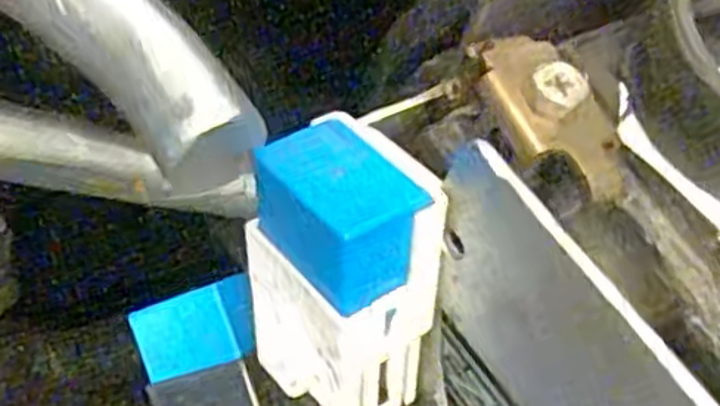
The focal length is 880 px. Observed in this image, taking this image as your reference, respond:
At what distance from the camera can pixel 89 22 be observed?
12.2 centimetres

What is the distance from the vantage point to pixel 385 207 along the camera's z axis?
12.1 centimetres

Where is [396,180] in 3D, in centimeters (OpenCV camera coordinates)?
(0.5, -0.3, 12.0)

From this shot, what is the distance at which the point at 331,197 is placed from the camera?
0.126 meters

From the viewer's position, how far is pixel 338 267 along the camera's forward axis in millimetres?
125

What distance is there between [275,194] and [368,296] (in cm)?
2.1

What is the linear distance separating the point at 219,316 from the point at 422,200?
0.192 ft

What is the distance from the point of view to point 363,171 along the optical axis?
0.405 feet

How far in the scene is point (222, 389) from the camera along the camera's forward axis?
0.526 ft

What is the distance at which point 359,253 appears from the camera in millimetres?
123

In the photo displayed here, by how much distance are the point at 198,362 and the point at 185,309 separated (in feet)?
0.033

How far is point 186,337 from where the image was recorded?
6.39 inches

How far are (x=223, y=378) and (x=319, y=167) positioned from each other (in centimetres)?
5.3

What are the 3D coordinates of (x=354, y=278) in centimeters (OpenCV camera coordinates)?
(-0.1, 1.1, 12.4)

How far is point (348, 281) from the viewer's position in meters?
0.124

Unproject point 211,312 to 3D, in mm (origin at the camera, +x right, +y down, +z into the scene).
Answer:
(-27, 20, 160)
